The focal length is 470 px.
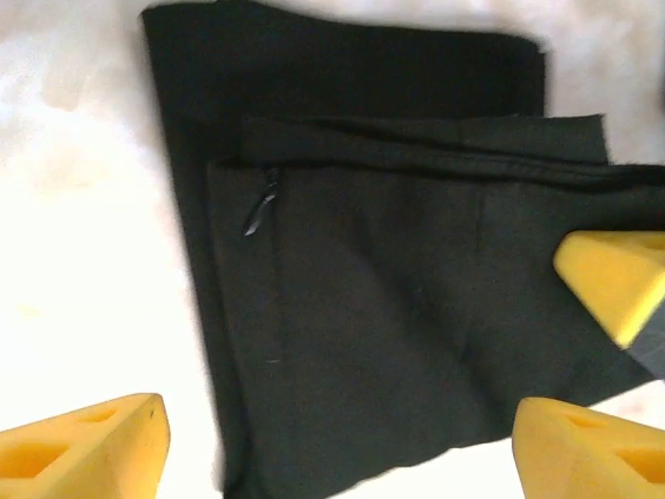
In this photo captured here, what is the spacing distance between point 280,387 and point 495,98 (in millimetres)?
196

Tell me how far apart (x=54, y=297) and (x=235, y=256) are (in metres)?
0.07

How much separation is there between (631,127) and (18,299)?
16.94 inches

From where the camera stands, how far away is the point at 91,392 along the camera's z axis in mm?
186

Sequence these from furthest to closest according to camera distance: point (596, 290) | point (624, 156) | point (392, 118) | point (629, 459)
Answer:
point (624, 156) → point (392, 118) → point (596, 290) → point (629, 459)

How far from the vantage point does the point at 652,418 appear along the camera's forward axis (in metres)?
0.42

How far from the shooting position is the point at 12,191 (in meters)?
0.17

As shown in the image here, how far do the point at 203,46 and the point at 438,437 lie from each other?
0.21 m

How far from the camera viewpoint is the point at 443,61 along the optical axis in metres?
0.25

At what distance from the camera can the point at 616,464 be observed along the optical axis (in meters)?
0.06

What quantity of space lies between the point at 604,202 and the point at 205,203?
0.504 ft

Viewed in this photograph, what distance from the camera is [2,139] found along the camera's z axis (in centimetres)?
16.6

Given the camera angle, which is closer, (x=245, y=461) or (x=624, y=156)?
(x=245, y=461)

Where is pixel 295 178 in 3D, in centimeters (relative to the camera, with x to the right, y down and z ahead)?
(-1.5, -2.8, 18.3)

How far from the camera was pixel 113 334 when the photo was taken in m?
0.19

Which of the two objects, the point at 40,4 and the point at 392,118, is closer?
the point at 40,4

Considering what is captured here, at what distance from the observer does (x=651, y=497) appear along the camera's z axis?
5.7cm

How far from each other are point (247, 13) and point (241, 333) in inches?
5.56

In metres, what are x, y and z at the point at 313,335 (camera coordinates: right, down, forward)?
(-0.008, 0.037, 0.201)

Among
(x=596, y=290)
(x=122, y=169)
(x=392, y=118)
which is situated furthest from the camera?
(x=392, y=118)

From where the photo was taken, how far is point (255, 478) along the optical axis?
21.2 cm

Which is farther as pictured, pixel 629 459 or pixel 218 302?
pixel 218 302

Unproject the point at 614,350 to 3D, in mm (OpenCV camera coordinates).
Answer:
(118, 42, 191)
